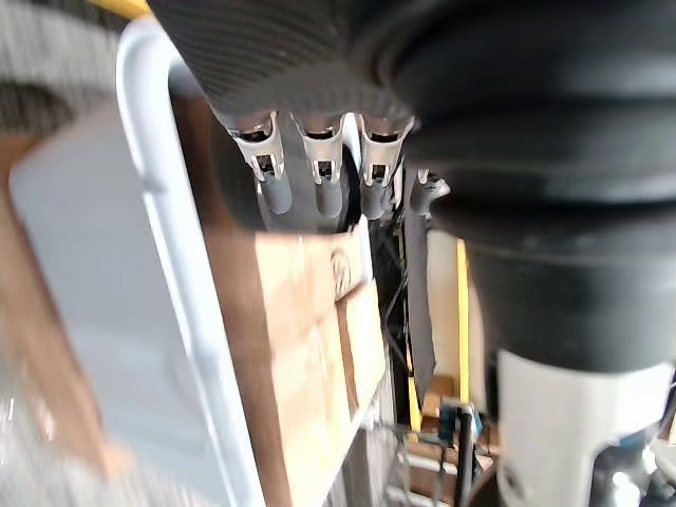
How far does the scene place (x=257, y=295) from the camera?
268 mm

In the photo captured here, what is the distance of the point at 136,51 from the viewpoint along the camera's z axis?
0.618 ft

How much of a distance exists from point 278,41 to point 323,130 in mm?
54

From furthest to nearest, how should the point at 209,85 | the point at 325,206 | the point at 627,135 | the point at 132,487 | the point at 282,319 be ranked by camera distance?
the point at 132,487
the point at 282,319
the point at 325,206
the point at 209,85
the point at 627,135

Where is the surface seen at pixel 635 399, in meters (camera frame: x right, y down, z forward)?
(0.044, 0.021, 0.049)

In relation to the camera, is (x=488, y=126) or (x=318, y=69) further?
(x=318, y=69)

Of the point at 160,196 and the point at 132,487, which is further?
the point at 132,487

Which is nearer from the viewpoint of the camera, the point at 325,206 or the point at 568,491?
the point at 568,491

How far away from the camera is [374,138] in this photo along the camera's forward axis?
122mm

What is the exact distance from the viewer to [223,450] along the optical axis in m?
0.26

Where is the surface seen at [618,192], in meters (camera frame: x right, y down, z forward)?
(0.036, -0.009, 0.042)

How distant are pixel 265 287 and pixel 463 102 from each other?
0.24 metres

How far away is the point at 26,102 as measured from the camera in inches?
19.76

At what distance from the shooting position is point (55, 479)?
537 mm

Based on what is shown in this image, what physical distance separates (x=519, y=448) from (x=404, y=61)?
0.252ft

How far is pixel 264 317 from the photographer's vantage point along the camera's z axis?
0.899 ft

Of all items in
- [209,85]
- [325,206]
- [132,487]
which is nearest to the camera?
[209,85]

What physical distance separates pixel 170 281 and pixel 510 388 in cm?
22.5

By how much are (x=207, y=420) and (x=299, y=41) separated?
273 mm

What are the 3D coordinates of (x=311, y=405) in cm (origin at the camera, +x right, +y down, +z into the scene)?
(-4.0, 15.7, 35.6)

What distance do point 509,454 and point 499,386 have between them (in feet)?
0.06

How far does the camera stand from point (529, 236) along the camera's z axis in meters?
0.05

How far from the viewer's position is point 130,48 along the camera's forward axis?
0.19 metres
